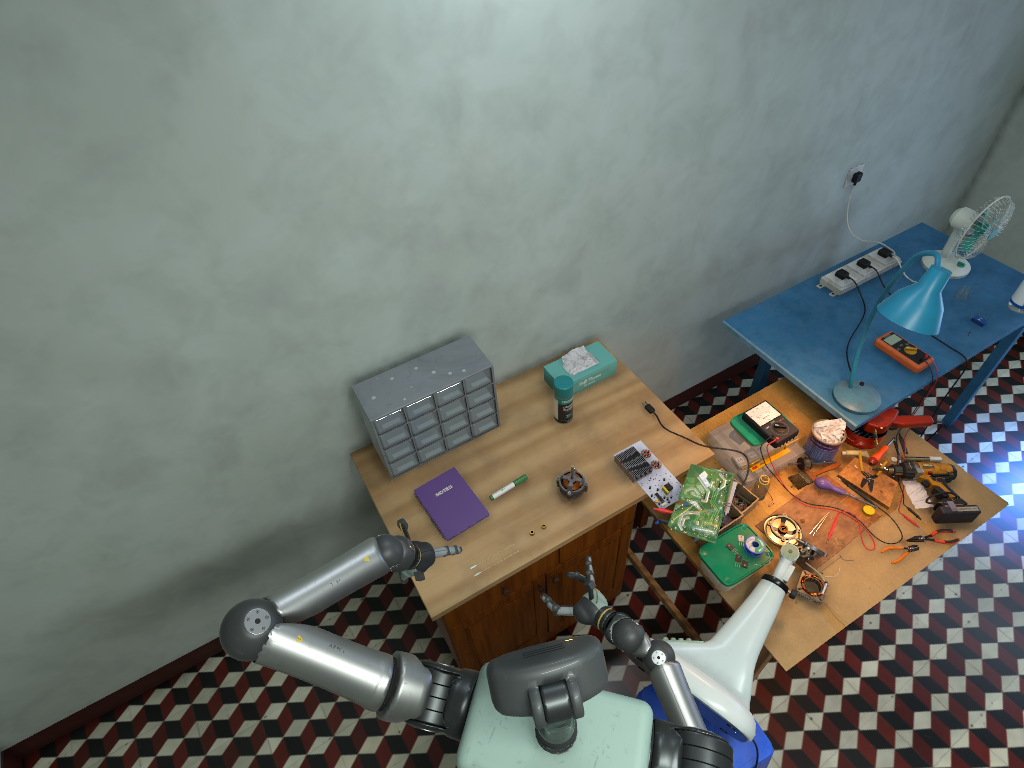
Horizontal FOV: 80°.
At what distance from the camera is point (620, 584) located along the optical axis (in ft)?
7.69

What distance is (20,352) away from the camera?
1307mm

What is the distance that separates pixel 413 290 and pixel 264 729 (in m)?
1.68

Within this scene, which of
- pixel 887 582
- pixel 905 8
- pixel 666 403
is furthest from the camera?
pixel 666 403

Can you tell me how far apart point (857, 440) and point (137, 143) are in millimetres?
2143

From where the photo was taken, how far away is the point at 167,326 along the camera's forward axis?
4.715 ft

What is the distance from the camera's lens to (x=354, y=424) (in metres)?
1.96

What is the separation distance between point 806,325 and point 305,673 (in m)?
2.02

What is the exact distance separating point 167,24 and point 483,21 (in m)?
0.64

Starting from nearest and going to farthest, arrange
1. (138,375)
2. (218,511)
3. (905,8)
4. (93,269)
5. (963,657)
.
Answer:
(93,269) → (138,375) → (218,511) → (905,8) → (963,657)

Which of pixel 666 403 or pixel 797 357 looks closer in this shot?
pixel 797 357

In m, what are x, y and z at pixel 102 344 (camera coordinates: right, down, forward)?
(-0.929, -0.090, 1.386)

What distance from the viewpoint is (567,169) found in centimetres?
174.9

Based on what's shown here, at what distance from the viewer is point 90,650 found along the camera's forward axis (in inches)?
78.86

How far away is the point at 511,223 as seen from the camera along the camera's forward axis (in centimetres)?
177.0

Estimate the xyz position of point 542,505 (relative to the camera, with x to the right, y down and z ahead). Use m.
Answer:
(0.093, 0.369, 1.853)

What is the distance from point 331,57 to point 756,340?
166.8 cm

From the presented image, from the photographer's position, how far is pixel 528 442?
2.02 meters

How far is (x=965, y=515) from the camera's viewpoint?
180.1 centimetres

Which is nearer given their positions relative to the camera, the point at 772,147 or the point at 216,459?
the point at 216,459

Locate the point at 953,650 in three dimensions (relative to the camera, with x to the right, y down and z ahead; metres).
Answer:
(1.600, 0.966, 2.214)

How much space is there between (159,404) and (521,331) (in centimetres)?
109.8

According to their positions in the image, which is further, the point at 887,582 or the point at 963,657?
the point at 963,657
